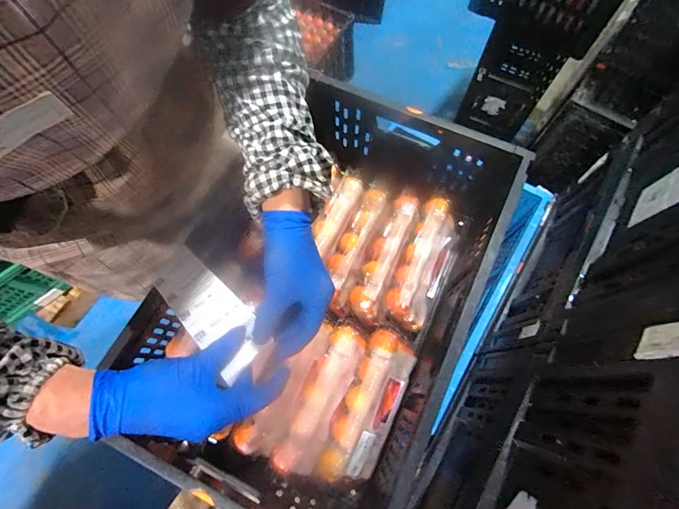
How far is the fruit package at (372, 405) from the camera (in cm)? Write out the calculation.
Opposite edges: (392, 330), (332, 482)
Actual size ≈ 25.1 cm
Size in pixels = sqrt((392 - 332)^2 + (482 - 330)^2) = 163 px
Focal length ≈ 340 px
Depth = focal length * actual size / size in pixels = 340 * 25.1 / 163 = 52.4 cm
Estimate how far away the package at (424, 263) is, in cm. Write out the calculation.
Opposite edges: (446, 198), (399, 324)
Actual size ≈ 23.7 cm
Size in pixels = sqrt((446 - 399)^2 + (324 - 198)^2) = 134 px
Depth = focal length * actual size / size in pixels = 340 * 23.7 / 134 = 60.1 cm
